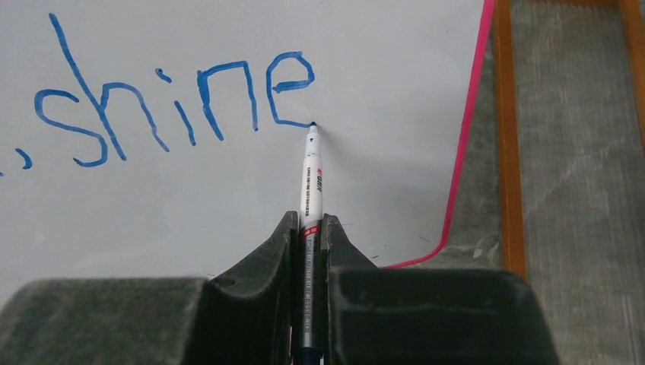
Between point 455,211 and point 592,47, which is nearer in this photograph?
point 455,211

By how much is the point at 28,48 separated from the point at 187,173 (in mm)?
90

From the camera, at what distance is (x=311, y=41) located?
0.534ft

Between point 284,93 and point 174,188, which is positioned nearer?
point 284,93

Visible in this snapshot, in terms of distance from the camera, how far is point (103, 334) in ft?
0.101

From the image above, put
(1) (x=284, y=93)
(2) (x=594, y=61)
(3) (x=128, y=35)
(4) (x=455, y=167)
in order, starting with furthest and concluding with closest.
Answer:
(2) (x=594, y=61), (4) (x=455, y=167), (1) (x=284, y=93), (3) (x=128, y=35)

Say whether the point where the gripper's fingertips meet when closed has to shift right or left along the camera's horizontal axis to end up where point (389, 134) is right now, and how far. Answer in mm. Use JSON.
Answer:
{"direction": "right", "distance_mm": 43}

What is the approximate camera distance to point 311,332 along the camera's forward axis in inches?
3.84

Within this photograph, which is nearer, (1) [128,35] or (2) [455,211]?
(1) [128,35]

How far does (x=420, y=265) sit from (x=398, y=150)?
158 millimetres

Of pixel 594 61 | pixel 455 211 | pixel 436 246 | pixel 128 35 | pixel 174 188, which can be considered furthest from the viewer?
pixel 594 61

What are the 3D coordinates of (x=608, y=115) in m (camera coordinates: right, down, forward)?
(0.328, -0.076, 0.383)

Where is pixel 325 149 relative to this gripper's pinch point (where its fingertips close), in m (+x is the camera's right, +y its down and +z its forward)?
(0.003, -0.038, 0.057)

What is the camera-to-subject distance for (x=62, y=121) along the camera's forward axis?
164 millimetres

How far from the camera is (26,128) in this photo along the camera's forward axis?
0.163m

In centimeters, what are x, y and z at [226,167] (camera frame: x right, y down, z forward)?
(-6.2, -0.8, 20.0)

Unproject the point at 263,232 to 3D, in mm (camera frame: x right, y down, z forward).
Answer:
(-48, 38, 243)

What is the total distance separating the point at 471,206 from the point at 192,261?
0.273m

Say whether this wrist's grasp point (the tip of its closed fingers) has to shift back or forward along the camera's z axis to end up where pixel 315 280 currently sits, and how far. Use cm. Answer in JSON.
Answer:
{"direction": "back", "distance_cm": 3.8}

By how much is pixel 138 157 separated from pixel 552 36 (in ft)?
1.575

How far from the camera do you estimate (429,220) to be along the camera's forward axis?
0.888 ft

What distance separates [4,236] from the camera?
19.8cm

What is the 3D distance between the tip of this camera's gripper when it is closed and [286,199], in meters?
0.081

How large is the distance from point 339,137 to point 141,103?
0.355ft

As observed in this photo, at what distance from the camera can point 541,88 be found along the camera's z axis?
390 millimetres

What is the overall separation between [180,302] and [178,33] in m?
0.151

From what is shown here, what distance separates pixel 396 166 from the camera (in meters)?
0.225
